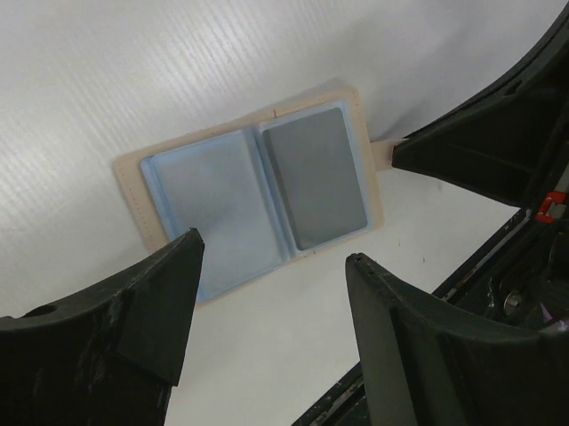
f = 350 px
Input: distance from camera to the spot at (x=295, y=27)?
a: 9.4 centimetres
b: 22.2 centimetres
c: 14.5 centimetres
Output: b: 22.2 centimetres
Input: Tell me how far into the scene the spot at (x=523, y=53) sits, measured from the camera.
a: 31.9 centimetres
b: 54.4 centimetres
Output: a: 31.9 centimetres
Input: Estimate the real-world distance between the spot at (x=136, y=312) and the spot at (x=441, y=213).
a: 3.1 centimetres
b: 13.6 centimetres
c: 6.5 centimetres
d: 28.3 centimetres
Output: d: 28.3 centimetres
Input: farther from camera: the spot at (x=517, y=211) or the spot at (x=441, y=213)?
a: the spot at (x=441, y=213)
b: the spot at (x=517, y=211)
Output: b: the spot at (x=517, y=211)
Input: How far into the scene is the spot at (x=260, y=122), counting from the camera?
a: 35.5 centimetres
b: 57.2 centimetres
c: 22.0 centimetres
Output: c: 22.0 centimetres
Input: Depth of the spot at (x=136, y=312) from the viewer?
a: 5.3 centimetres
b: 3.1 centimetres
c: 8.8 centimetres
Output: c: 8.8 centimetres
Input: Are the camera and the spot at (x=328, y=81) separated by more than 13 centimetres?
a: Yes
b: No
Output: a: Yes
